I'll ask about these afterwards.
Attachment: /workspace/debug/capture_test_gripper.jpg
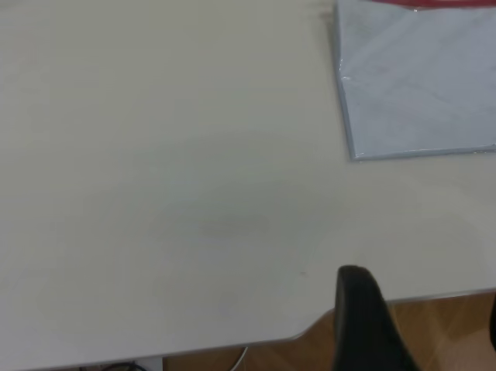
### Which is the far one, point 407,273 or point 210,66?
Point 210,66

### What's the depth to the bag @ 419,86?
Approx. 578 mm

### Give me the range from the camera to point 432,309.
Approx. 1366 mm

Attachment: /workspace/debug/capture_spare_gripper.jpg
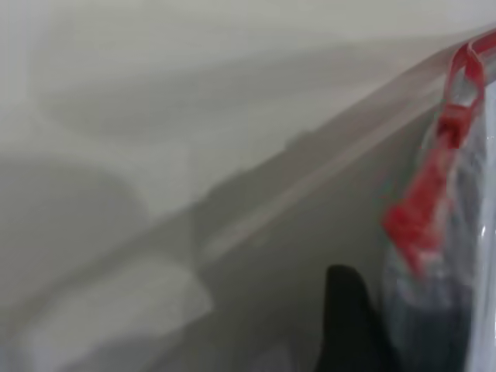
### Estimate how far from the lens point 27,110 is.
Approx. 107 mm

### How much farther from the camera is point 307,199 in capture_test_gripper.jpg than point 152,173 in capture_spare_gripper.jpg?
390 mm

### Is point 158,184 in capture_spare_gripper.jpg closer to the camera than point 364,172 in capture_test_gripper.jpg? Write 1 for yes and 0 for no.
1

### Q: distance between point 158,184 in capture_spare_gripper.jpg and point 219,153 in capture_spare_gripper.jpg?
Approx. 22 mm

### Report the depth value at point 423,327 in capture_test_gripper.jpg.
Approx. 1342 mm

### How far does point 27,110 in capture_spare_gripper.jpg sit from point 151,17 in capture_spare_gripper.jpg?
Approx. 43 mm

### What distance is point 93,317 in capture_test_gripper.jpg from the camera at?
Approx. 453 mm

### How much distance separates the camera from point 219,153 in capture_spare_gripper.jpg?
Approx. 139 mm

